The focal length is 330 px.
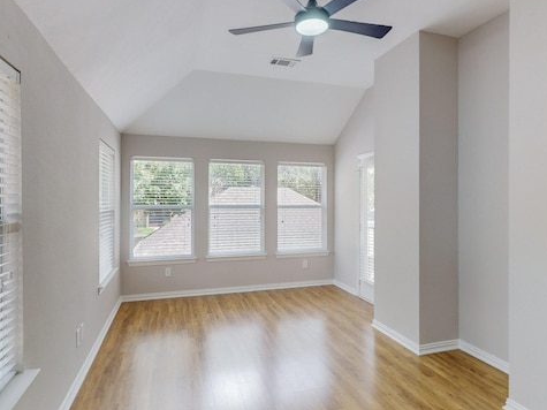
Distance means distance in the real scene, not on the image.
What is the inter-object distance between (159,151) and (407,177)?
3.38 meters

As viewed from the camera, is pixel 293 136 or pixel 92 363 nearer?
pixel 92 363

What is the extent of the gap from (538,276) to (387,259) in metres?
1.46

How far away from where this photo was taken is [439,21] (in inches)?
114

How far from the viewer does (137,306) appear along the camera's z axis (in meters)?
4.43

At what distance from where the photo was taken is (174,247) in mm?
4925

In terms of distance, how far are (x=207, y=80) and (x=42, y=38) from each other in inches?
99.9

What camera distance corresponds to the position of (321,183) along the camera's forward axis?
18.5ft

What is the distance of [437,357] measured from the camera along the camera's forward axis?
3.09 m

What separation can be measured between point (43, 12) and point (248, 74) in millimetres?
2755

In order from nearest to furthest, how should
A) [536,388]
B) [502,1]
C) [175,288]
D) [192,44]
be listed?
[536,388], [502,1], [192,44], [175,288]

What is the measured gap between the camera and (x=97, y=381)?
2619 mm

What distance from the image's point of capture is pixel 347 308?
444 centimetres

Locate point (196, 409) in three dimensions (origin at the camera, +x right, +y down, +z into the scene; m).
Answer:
(-0.54, 1.41, 2.30)

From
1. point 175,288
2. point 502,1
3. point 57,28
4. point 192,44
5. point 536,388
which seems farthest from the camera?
point 175,288

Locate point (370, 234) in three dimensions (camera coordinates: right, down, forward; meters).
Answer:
(1.36, 0.41, 4.67)

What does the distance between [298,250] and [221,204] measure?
4.94 feet

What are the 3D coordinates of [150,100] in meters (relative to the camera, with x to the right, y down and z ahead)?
(-1.53, -1.30, 4.03)

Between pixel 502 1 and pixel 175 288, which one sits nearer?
pixel 502 1

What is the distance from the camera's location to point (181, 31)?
112 inches

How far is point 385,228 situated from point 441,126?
45.7 inches

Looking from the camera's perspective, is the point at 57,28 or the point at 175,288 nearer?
the point at 57,28

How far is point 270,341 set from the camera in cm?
339
